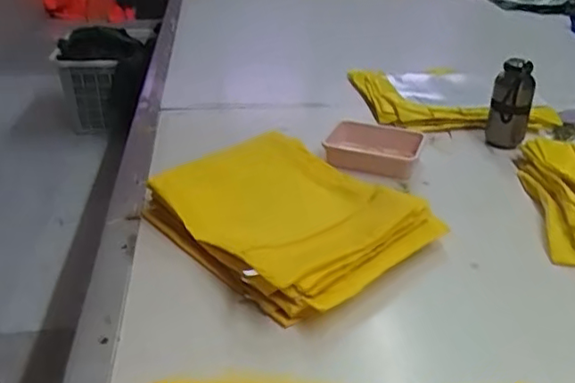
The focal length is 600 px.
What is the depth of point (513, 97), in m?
1.156
